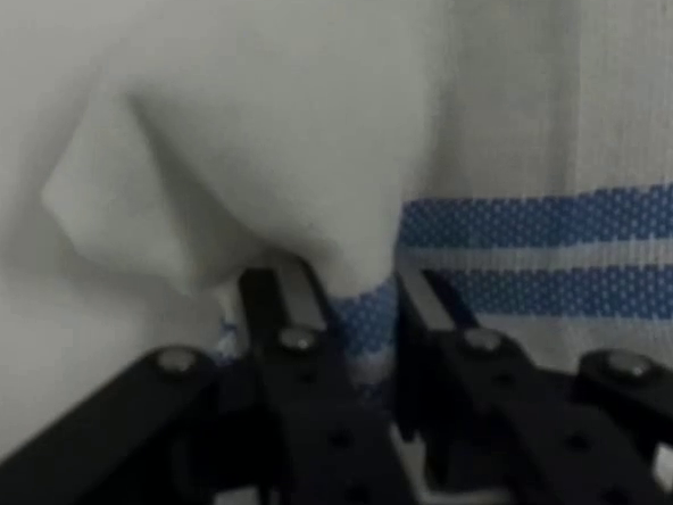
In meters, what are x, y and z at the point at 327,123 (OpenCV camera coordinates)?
(-0.002, -0.023, 0.153)

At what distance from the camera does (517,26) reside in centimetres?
15.4

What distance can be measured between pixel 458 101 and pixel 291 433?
3.20 inches

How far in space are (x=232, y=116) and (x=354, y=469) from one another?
0.07m

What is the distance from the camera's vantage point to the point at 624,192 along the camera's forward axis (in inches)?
6.27

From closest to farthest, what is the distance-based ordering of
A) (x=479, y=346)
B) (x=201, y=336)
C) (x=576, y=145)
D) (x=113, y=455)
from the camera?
(x=113, y=455) < (x=479, y=346) < (x=576, y=145) < (x=201, y=336)

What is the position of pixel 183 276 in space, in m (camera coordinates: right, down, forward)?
(-0.031, 0.005, 0.167)

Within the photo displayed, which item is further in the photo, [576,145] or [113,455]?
[576,145]

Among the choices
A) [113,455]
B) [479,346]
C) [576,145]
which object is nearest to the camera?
[113,455]

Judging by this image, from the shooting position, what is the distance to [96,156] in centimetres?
15.5

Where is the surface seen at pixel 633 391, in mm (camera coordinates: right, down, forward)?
(41, 20, 129)

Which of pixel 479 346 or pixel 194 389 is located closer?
pixel 194 389

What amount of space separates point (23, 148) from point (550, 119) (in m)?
0.10

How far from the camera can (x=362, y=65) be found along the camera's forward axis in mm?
153

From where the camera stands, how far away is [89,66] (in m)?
0.17

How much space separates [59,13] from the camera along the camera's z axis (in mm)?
170

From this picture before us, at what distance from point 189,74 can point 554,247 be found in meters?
0.07

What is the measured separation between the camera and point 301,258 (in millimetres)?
159

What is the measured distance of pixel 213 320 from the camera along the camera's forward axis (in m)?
0.18

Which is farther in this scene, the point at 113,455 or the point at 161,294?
the point at 161,294

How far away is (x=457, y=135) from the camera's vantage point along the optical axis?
162mm
